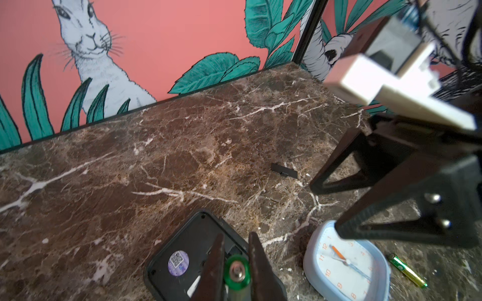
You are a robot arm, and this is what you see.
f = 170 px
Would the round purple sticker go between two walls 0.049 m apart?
Yes
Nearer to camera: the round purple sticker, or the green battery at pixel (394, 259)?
The round purple sticker
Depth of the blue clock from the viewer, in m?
Approximately 0.227 m
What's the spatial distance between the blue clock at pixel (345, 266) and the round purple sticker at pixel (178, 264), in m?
Approximately 0.217 m
